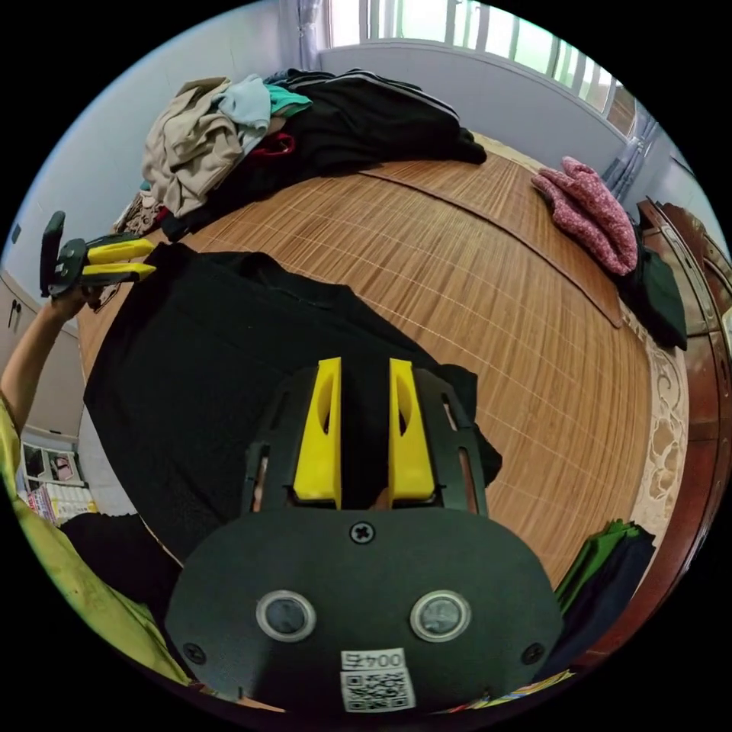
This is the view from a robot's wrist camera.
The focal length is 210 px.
Input: Of the two, the surface at [296, 194] and the surface at [477, 297], which one is farther back?
Output: the surface at [296, 194]
Input: How far into the scene is the surface at [418, 344], counting from the camera?
Output: about 244 mm
Input: By what amount is the surface at [472, 192] deeper than the surface at [285, 364]?
Output: about 130 mm
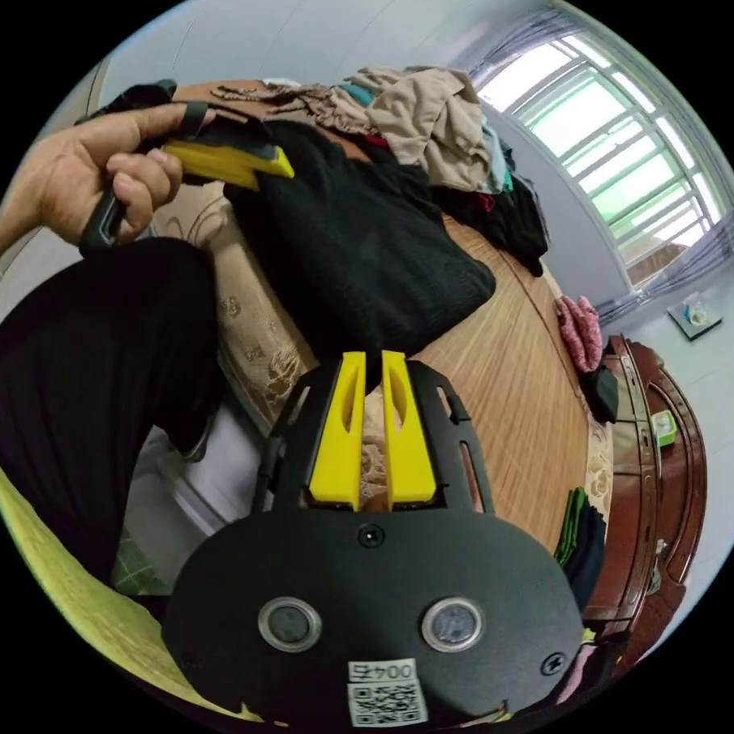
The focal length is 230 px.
Input: Of the two, the surface at [302, 349] and the surface at [490, 317], which one is farther back?
Output: the surface at [490, 317]
Input: How far into the scene is the surface at [506, 277], counting from the camera?
Output: about 606 mm
Input: By what amount is the surface at [567, 450] deeper than the surface at [194, 306]?
Output: about 303 mm
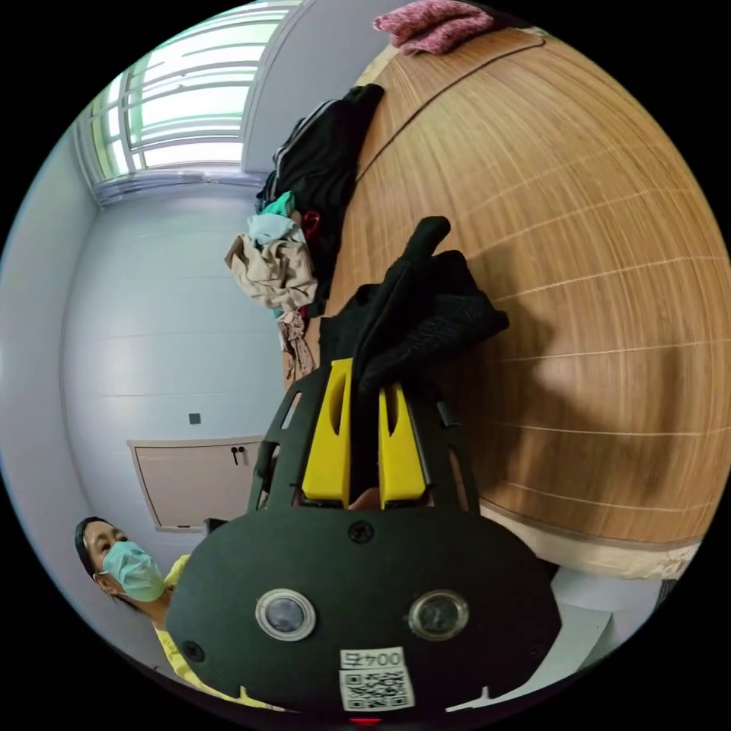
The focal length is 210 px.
Input: Of the two, the surface at [302, 368] and the surface at [183, 300], which one is farther back?
Output: the surface at [183, 300]
Input: How far into the scene is the surface at [550, 282], counting from the camera?
Output: about 155 mm
Input: By what amount is the surface at [250, 199] deeper than the surface at [284, 336]?
Output: about 667 mm
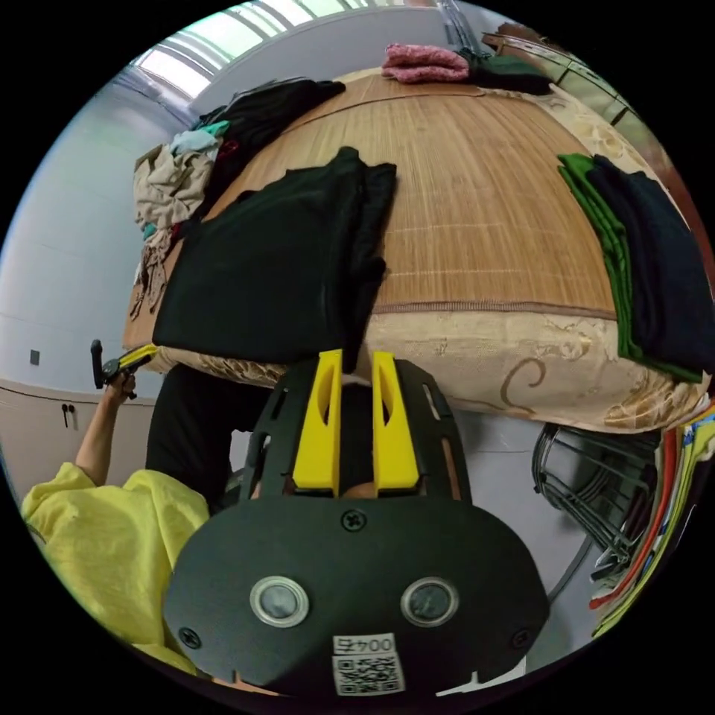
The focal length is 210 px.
Input: Of the two, the surface at [477, 265] and the surface at [475, 448], which one is farther back?
Output: the surface at [475, 448]
Input: How far into the scene is the surface at [488, 307], counting from the camera?
Output: about 188 mm
Input: By what amount is the surface at [194, 449] deeper than the surface at [360, 370]?
Output: about 114 mm
